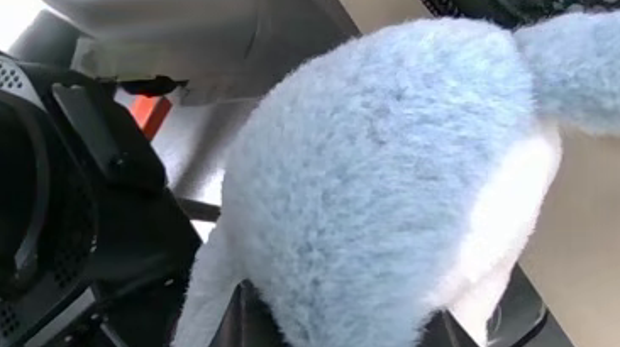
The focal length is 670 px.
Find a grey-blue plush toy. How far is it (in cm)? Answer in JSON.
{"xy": [390, 175], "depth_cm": 7.2}
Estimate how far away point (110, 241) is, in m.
0.260
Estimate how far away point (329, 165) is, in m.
0.073
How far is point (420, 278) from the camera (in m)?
0.070
